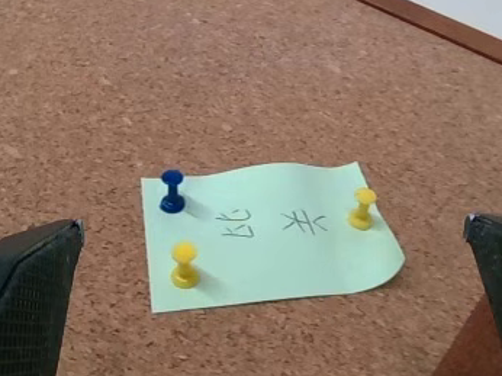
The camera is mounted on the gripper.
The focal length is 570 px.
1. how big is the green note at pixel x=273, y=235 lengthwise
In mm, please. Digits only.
75
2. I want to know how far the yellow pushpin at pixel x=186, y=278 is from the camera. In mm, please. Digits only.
158
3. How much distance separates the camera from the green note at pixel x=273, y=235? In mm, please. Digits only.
172
